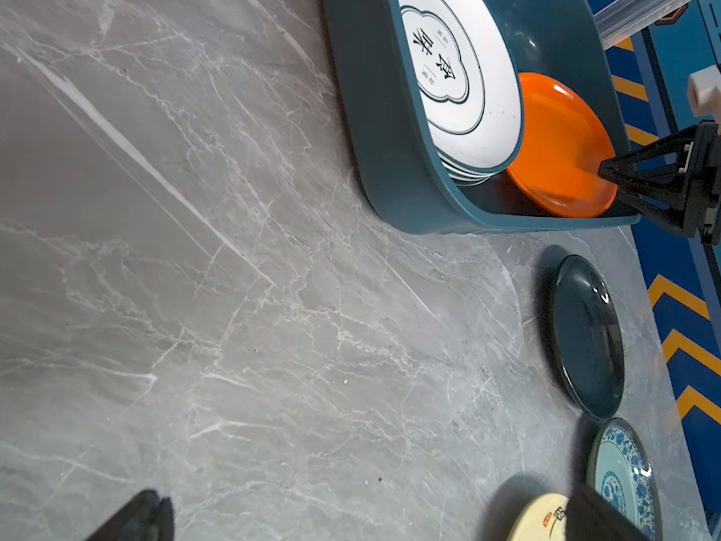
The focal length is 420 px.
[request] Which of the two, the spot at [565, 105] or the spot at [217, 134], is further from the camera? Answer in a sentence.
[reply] Between the spot at [565, 105] and the spot at [217, 134], the more distant from the lens is the spot at [565, 105].
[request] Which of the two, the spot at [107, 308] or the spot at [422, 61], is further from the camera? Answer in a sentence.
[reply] Between the spot at [107, 308] and the spot at [422, 61], the more distant from the lens is the spot at [422, 61].
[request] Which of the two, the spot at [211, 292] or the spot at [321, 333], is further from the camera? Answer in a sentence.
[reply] Between the spot at [211, 292] and the spot at [321, 333], the more distant from the lens is the spot at [321, 333].
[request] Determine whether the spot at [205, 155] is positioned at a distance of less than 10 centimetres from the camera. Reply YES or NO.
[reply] NO
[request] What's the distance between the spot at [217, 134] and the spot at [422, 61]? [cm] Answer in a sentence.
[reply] From the spot at [217, 134] to the spot at [422, 61] it is 16.4 centimetres.
